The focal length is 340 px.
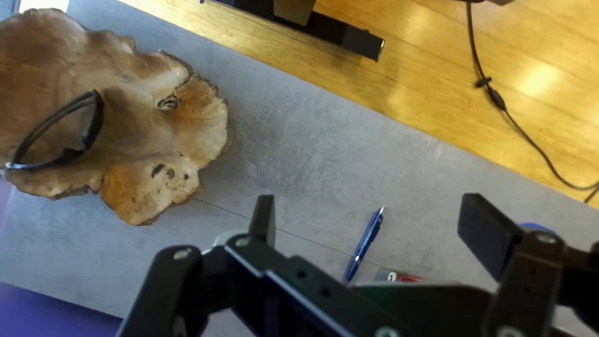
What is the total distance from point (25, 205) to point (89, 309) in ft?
0.601

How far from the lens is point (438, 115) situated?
1352 millimetres

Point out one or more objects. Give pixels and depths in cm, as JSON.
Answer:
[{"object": "dark blue pen", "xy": [364, 245], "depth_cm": 54.1}, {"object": "bench", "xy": [303, 145], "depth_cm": 51.5}]

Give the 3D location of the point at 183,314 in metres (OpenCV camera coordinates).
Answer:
(-0.031, 0.038, 0.090)

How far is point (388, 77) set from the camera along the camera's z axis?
1.312m

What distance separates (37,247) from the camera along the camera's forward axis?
1.678 feet

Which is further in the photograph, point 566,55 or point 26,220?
point 566,55

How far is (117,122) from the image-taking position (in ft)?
1.542

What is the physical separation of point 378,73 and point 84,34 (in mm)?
1059

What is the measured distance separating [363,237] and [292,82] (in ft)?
0.861

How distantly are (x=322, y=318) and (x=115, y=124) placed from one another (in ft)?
1.579

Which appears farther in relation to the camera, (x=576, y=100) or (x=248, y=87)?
(x=576, y=100)

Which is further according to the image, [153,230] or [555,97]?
[555,97]

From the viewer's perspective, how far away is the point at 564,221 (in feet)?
1.851

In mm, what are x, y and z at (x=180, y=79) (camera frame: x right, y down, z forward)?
(-158, -118, 445)

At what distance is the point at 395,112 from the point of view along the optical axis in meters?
1.335

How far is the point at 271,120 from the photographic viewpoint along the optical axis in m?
0.505

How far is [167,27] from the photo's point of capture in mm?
474
